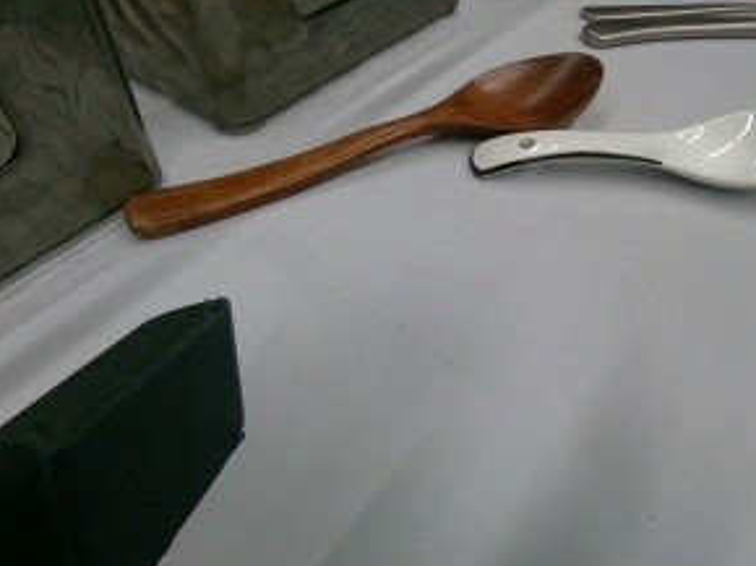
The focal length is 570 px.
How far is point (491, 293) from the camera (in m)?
0.173
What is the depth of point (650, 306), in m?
0.176
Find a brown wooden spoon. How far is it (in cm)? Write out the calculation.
Position in the image: (535, 92)
Endpoints: (126, 208), (601, 77)
Size in pixels = √((601 − 126)² + (208 − 77)²) = 493 px
Physical size ≈ 17.7 cm
Depth = focal length × physical size ÷ size in pixels = 570 × 17.7 ÷ 493 = 20.5 cm
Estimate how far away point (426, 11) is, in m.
0.266
